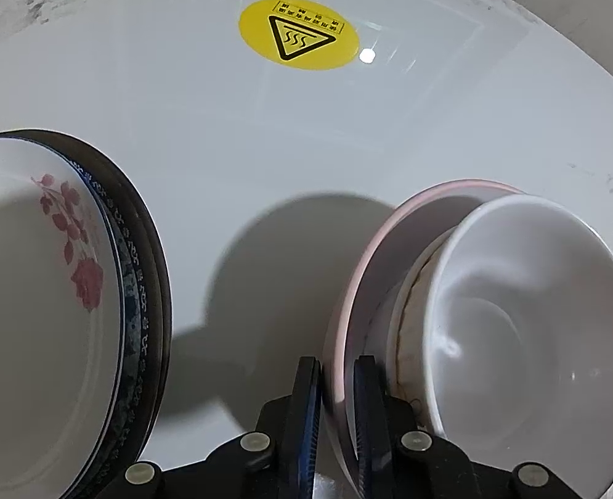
the depth at the white bowl at (529, 334)?
Approx. 152 millimeters.
What depth does the camera see point (89, 293) at?
Approx. 142 millimeters.
Depth of point (544, 311) from the viewer?
Approx. 149 millimeters.
Compute the depth of point (476, 136) in camera coordinates.
Approx. 276 millimeters.
Could you estimate how far the round yellow warning sticker at (297, 34) is from the camera?
Approx. 264 millimeters.
I'm trying to figure out if point (318, 99) or point (52, 181) is closer to the camera. Which?
Point (52, 181).
farther from camera: point (81, 138) than point (55, 300)? Return a boolean.
True
How far is the round yellow warning sticker at (297, 34) to point (81, 138)?
Approx. 176 millimeters.
